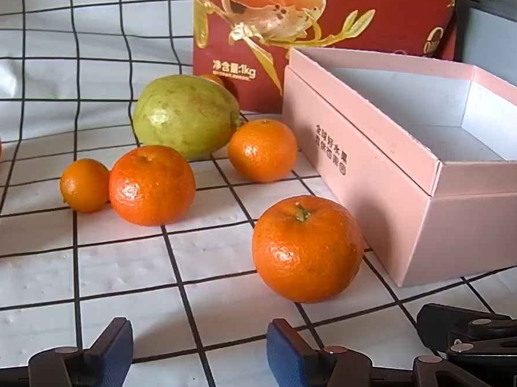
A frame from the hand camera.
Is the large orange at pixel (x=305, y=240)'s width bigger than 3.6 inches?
No.

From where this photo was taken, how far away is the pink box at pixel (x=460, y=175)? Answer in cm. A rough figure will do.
About 16 centimeters.

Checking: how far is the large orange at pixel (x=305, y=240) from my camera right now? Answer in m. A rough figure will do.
About 0.17 meters.

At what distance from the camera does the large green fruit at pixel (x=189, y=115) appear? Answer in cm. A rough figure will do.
About 26 centimeters.

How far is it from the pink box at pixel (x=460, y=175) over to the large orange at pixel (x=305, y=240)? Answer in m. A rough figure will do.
About 0.07 meters.

